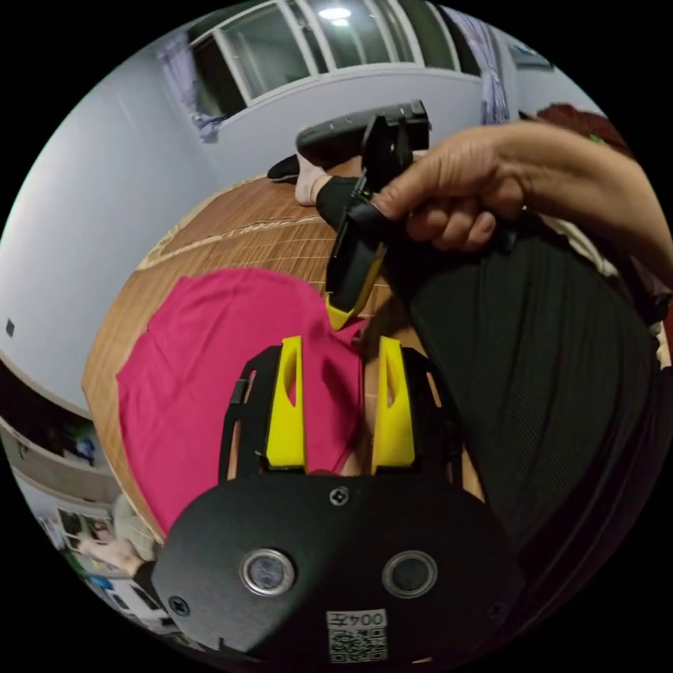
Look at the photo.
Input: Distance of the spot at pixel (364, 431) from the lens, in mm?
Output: 292 mm
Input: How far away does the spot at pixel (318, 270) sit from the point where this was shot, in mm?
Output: 481 mm
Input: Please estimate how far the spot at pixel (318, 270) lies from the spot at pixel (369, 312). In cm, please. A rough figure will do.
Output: 19 cm
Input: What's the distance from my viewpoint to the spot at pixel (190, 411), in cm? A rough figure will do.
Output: 36 cm
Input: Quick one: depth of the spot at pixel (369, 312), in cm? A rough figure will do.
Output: 39 cm
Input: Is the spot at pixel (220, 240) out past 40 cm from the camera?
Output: yep
